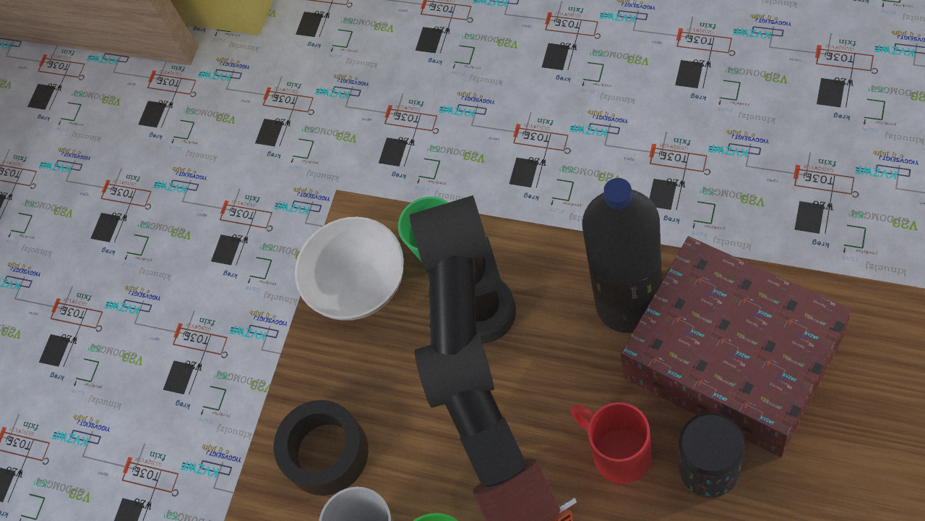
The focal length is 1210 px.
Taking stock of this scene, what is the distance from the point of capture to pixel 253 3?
2.660 m

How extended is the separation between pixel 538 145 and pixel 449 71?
0.897 ft

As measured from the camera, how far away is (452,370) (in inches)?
51.30

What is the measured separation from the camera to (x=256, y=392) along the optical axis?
235.6 cm

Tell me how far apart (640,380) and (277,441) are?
464 mm

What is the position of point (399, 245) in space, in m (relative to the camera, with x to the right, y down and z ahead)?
(-0.083, -0.020, 1.613)

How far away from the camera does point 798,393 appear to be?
4.611 feet

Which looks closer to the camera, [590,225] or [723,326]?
[590,225]

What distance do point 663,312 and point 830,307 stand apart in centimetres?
19.6

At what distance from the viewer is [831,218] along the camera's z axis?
231.3cm

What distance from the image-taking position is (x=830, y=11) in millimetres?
2505

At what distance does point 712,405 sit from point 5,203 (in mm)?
1792

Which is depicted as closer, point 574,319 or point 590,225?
point 590,225

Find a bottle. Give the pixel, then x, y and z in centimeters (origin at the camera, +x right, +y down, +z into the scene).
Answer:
(622,253), at (17.9, -0.8, 135.7)

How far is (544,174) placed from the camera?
245.5 centimetres

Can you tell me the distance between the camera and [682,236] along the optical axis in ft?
7.702

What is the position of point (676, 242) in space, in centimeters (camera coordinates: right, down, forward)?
(41.5, -3.6, 234.4)

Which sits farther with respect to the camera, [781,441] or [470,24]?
[470,24]

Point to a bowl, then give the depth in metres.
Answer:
(349, 268), 1.670 metres
